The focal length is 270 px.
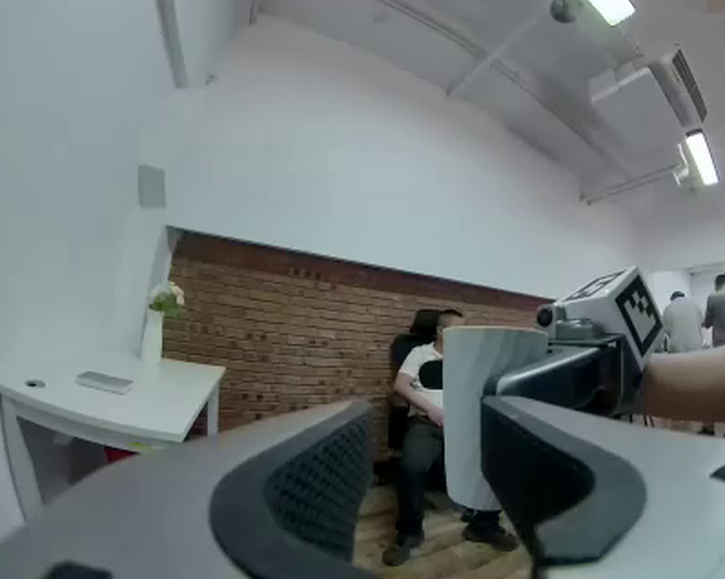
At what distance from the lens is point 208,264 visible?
1529mm

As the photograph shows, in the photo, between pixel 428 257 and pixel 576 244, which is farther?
pixel 576 244

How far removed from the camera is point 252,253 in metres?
1.606

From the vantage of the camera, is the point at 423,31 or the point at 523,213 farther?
the point at 523,213

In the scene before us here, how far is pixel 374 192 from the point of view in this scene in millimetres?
1710

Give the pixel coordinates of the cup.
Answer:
(472, 419)

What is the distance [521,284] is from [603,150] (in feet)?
6.705

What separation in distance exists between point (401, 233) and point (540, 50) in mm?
1917

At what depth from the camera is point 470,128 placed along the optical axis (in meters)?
2.024

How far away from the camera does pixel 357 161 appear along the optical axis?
5.531 feet

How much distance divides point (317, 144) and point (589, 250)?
313.3 cm

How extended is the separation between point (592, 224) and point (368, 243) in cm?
300.9

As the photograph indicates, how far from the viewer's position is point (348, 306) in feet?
5.798

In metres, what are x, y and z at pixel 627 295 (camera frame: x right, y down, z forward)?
(0.193, 0.008, 0.144)

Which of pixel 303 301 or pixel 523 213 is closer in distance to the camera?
pixel 303 301

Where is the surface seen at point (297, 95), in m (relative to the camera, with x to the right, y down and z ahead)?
(-0.470, -1.228, 1.573)

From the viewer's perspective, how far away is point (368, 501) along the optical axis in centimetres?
141.0

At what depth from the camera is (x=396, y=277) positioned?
188.1 cm
